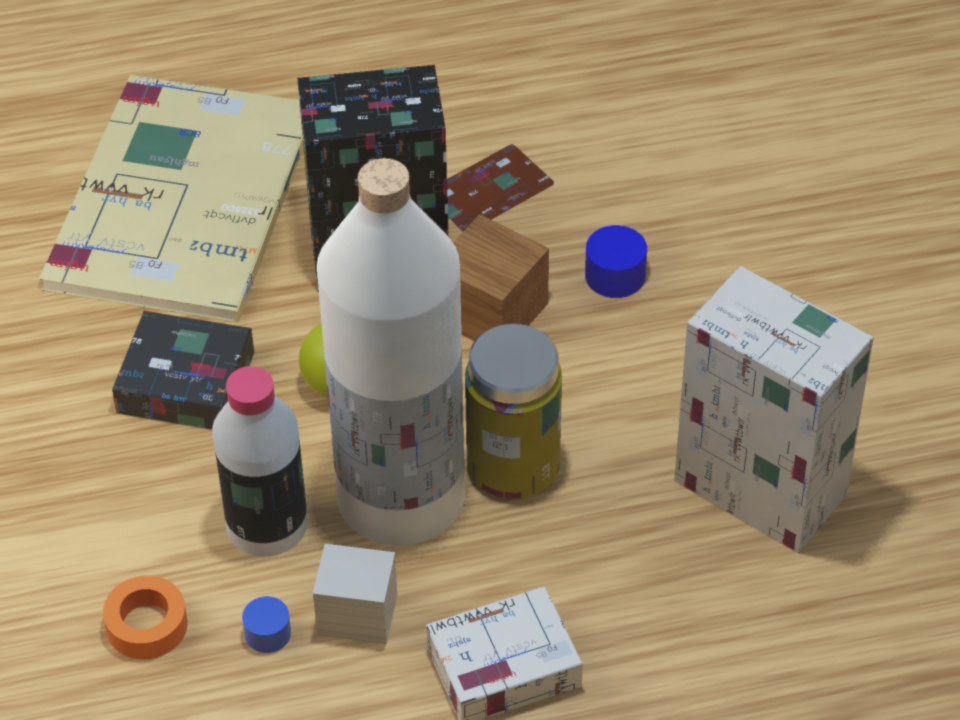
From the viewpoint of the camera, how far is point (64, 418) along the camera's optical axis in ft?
5.835

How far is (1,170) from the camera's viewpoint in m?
1.936

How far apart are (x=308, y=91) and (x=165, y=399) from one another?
236 mm

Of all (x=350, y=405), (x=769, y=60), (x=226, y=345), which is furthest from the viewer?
(x=769, y=60)

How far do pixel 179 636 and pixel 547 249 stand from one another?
15.14 inches

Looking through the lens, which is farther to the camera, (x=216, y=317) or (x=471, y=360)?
(x=216, y=317)

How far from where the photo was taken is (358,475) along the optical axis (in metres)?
1.658

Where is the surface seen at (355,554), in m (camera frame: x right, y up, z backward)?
(-0.081, -0.126, -1.642)

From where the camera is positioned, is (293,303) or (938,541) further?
(293,303)

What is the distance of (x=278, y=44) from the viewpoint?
6.638ft

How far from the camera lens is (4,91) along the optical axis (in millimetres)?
1992

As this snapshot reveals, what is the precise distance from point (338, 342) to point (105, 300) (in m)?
0.342

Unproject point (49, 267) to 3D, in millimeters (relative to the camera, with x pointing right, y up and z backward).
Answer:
(-316, 68, -1853)

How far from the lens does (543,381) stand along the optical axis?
1643 mm

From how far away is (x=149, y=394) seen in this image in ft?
5.759

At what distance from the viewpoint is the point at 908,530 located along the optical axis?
1709mm

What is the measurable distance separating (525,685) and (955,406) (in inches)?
15.44
